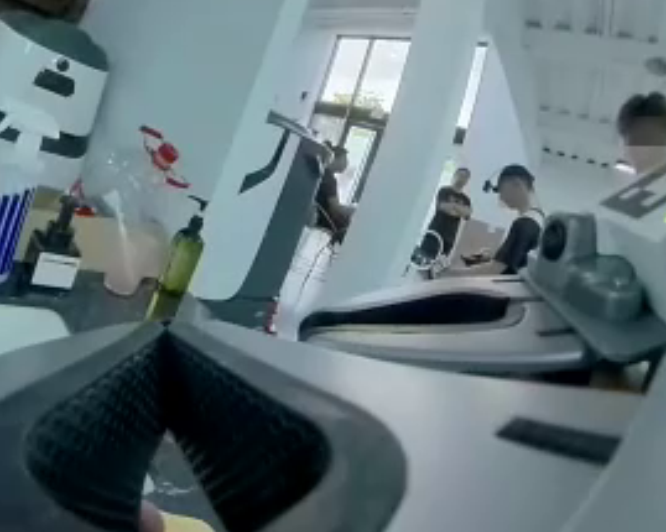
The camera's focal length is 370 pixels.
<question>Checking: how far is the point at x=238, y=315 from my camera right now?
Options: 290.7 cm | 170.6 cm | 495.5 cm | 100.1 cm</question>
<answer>170.6 cm</answer>
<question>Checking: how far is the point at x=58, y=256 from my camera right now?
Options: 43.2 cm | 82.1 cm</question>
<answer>43.2 cm</answer>
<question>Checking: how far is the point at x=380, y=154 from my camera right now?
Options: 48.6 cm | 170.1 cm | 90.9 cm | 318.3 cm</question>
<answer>170.1 cm</answer>
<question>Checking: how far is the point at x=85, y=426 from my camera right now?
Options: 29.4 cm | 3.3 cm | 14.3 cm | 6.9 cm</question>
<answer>6.9 cm</answer>
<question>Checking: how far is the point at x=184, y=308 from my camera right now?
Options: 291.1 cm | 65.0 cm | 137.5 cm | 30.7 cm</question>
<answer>65.0 cm</answer>
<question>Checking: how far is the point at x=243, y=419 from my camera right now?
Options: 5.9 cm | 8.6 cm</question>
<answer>8.6 cm</answer>
